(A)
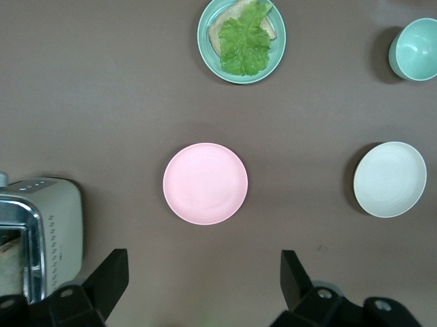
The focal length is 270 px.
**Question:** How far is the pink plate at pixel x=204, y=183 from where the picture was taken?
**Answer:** The depth is 63.7 cm.

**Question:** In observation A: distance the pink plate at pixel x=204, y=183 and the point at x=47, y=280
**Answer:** It comes to 36.1 cm.

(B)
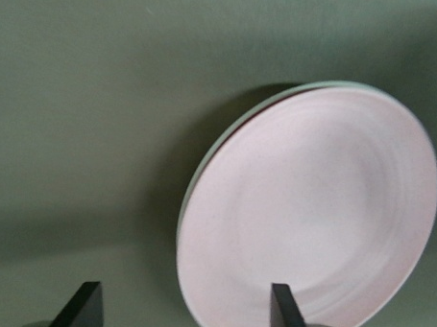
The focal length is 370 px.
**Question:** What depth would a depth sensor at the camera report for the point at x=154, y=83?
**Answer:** 21.8 cm from the camera.

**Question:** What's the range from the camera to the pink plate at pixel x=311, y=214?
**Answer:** Somewhere near 26.5 cm.

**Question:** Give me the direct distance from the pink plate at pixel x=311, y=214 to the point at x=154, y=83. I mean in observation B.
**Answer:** Close to 14.1 cm.

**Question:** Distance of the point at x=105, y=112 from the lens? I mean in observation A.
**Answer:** 59.5 cm, roughly.

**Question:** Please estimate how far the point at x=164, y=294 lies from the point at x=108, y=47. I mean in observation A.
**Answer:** 60.5 cm

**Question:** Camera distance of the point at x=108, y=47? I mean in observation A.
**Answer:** The camera is 57.7 cm from the point at x=108, y=47.

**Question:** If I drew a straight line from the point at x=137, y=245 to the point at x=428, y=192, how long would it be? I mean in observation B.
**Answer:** It's about 20.9 cm.

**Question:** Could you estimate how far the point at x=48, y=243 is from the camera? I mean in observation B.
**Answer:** Somewhere near 22.7 cm.

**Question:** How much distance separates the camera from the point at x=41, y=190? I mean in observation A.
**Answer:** Depth: 49.7 cm.

